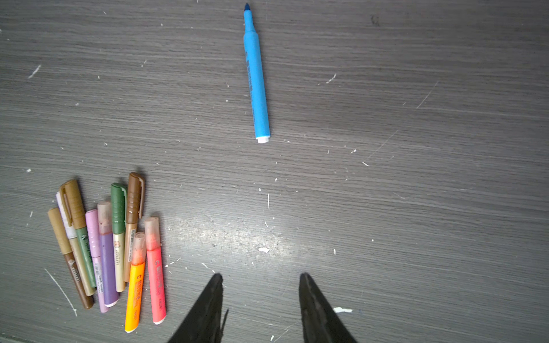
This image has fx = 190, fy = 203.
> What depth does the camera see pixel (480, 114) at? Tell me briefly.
Maybe 18 centimeters.
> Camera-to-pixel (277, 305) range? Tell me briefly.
24 centimeters.
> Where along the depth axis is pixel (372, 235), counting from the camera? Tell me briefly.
21 centimeters.
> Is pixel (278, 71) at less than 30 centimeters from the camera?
Yes
